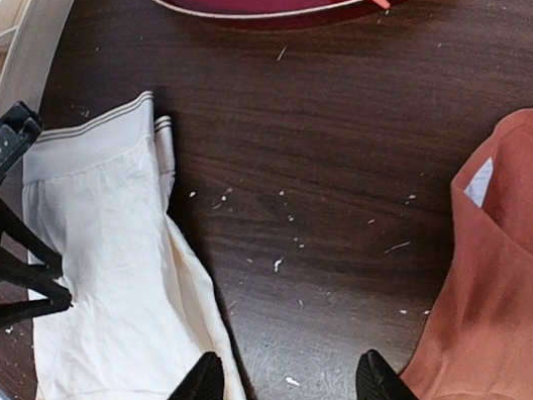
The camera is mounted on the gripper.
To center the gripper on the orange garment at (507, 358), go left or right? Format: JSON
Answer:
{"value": "right"}
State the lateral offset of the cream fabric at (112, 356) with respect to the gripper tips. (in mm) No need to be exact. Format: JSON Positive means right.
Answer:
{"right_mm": -123}
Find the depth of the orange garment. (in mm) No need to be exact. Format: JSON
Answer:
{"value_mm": 136}
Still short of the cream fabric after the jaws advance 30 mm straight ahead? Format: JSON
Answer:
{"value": true}
